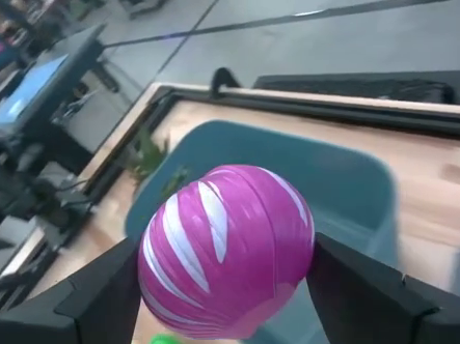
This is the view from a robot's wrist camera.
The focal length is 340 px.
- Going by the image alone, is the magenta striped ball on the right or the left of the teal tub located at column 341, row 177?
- Left
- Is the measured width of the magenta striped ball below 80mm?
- Yes
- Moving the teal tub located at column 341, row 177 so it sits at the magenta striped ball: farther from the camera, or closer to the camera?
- Closer
